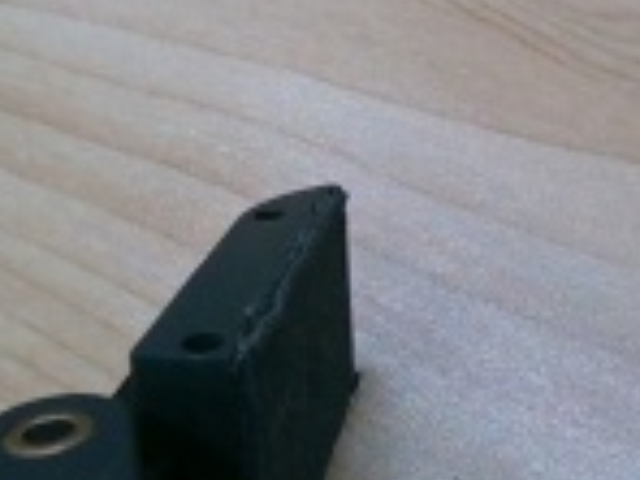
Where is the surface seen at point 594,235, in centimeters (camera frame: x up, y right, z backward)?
(0.1, 3.5, -11.6)

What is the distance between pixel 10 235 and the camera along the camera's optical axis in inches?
5.11

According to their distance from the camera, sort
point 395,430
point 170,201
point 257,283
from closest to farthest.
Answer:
point 257,283 < point 395,430 < point 170,201

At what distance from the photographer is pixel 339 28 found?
14.4 cm

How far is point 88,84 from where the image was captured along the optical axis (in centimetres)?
14.4

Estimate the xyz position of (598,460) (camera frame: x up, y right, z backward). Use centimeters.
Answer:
(-2.4, 3.0, -9.9)

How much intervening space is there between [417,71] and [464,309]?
4.1cm

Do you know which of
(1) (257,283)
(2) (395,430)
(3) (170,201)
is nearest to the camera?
(1) (257,283)

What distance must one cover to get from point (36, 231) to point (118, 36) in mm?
36

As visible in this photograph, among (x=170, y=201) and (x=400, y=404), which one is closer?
(x=400, y=404)

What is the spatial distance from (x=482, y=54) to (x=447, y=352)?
0.050 metres

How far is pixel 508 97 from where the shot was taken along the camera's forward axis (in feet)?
0.430

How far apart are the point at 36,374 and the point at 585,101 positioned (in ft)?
0.256

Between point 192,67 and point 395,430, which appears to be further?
point 192,67

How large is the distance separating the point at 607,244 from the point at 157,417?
0.066 m

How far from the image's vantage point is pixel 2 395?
11.6cm

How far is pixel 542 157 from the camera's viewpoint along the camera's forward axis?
124 mm

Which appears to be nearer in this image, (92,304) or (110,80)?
(92,304)

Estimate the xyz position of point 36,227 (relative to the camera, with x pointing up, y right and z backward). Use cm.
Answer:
(0.2, -3.5, -13.0)

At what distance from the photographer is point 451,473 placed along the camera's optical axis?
3.97 inches

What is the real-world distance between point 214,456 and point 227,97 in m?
0.079

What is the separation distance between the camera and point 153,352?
69 mm

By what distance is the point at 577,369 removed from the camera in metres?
0.105
